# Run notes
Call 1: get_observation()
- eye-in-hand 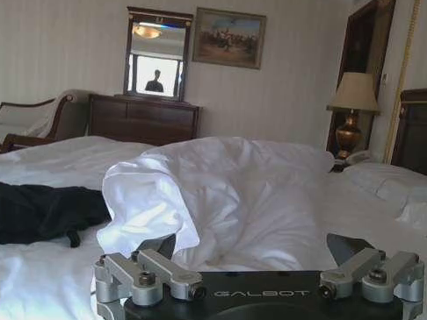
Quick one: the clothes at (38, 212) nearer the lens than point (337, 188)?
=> Yes.
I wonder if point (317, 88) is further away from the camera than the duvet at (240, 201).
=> Yes.
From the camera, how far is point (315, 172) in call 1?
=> Around 1.4 m.
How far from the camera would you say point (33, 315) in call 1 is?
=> Around 0.6 m.
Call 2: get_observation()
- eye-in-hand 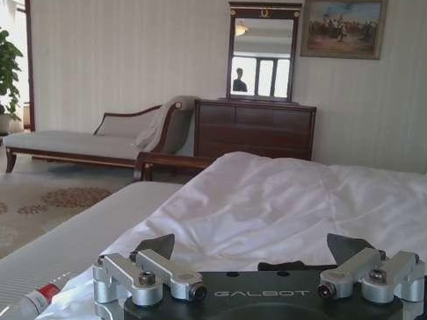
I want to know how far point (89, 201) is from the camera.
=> Around 2.9 m.
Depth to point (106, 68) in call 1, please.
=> Around 4.1 m.
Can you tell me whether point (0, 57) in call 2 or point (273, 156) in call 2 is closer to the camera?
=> Point (273, 156) in call 2.
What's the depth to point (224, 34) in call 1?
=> Around 4.0 m.
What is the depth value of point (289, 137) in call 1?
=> Around 4.1 m.
